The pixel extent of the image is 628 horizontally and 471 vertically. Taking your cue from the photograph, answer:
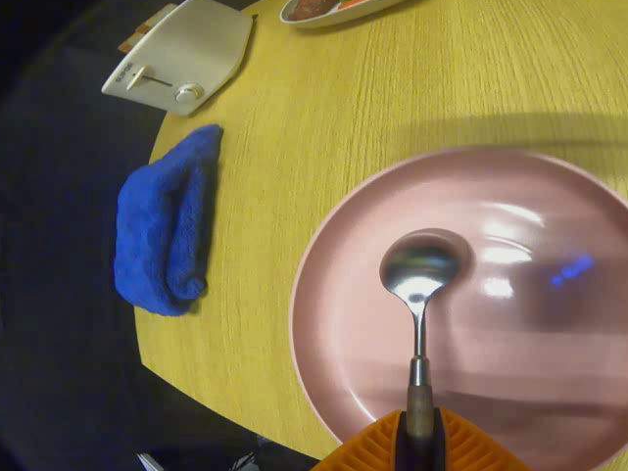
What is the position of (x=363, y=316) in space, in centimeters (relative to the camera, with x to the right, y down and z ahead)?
(2.7, 5.2, 17.3)

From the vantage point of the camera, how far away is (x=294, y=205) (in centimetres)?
23.0

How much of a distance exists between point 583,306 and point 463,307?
0.060 meters

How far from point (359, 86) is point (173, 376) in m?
0.390

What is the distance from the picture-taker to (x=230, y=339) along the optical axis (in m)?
0.258

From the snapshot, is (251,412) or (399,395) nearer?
(399,395)

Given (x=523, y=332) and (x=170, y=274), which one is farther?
(x=170, y=274)

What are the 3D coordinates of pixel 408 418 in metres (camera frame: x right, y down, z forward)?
(0.034, 0.085, 0.107)

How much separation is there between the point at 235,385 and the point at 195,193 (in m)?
0.192

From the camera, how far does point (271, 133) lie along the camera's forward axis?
265mm

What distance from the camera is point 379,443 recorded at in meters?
0.095

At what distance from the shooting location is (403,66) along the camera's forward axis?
200 millimetres

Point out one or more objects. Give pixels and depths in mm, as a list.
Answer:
- pink plate [571, 216]: 109 mm

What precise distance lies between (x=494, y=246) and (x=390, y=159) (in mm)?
89

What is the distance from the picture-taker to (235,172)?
0.284 meters

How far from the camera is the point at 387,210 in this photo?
166 millimetres

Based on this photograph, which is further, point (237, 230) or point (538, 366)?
point (237, 230)

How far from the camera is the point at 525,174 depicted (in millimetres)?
120
